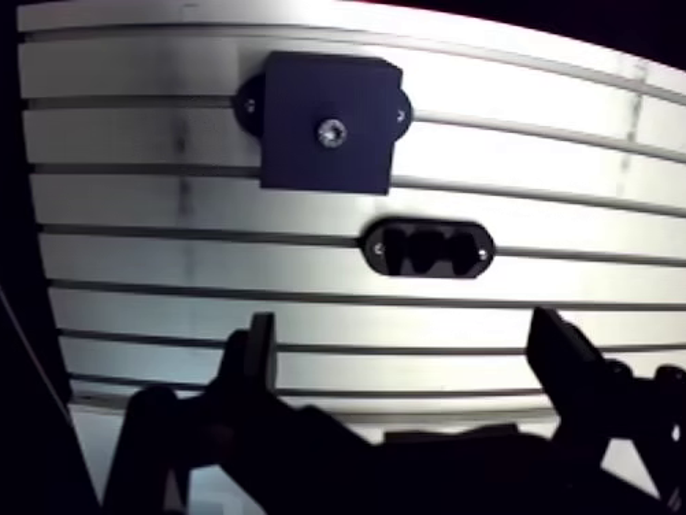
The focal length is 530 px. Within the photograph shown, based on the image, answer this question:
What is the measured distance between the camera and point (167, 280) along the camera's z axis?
0.39m

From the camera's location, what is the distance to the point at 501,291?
426 millimetres

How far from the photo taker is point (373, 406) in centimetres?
47.1

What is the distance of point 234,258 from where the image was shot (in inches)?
15.38

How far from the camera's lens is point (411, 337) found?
0.44 meters

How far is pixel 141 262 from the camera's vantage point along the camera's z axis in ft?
1.26

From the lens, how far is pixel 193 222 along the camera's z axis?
0.37 meters

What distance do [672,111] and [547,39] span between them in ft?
0.45

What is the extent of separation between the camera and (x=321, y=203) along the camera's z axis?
378mm

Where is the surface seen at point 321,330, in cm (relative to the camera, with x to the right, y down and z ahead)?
(-1.8, 6.0, 42.8)

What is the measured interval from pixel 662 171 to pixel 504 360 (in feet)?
0.73

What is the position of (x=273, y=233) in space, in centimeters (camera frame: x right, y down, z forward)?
(-5.1, -1.8, 38.5)

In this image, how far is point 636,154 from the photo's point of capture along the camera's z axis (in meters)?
0.38

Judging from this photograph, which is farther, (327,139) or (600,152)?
(600,152)

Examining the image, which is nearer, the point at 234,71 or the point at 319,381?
the point at 234,71

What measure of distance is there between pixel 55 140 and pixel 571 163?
1.276 ft

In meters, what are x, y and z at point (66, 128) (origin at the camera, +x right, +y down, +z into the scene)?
(-0.197, -0.094, 0.331)

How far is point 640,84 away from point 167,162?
371 millimetres

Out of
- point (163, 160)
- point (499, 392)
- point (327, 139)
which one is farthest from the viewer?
point (499, 392)

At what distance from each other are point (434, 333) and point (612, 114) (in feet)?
0.77

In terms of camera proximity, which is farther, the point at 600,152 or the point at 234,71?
the point at 600,152

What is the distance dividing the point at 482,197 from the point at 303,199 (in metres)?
0.13

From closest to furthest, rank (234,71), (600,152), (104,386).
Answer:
(234,71), (600,152), (104,386)
